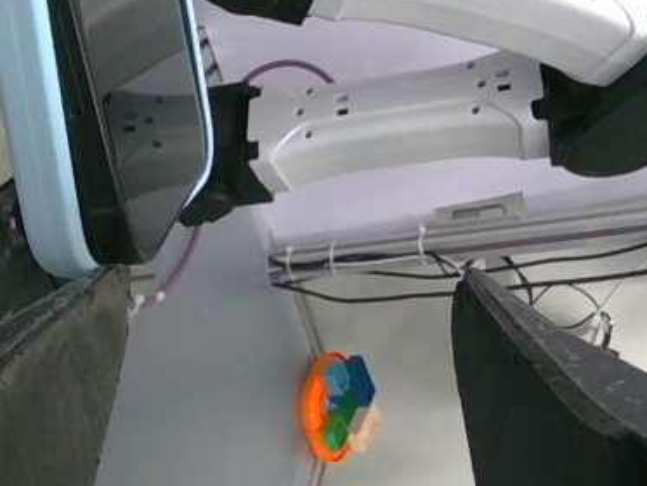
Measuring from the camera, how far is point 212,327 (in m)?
0.742

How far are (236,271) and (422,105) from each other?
1.286ft

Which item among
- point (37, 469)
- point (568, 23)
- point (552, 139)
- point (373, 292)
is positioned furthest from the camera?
point (373, 292)

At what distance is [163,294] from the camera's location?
64.6 centimetres

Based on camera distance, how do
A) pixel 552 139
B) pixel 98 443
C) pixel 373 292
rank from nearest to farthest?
pixel 98 443 < pixel 552 139 < pixel 373 292

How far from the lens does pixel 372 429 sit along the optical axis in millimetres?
1018

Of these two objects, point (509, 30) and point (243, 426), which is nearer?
point (509, 30)

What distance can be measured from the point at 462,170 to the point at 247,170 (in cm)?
40.9

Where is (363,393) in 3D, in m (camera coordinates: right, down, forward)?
(0.053, 0.198, 1.016)

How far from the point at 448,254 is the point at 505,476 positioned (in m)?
0.762

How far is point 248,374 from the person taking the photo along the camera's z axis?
81.2 centimetres

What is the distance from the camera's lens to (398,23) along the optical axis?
36.4 cm

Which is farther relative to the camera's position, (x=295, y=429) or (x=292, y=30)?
(x=295, y=429)

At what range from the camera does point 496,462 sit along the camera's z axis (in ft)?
0.366

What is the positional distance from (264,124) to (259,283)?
0.394m

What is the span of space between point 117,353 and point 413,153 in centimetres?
36.3

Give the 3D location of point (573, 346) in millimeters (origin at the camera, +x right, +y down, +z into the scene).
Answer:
(34, 14, 102)

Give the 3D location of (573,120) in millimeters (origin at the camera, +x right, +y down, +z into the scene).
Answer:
(146, -72, 436)

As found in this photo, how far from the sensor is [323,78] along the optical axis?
31.60 inches

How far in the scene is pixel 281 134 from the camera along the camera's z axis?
0.492 m

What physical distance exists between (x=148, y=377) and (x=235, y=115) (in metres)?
0.242

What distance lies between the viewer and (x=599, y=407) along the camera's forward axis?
8.1cm

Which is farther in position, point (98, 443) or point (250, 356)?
point (250, 356)
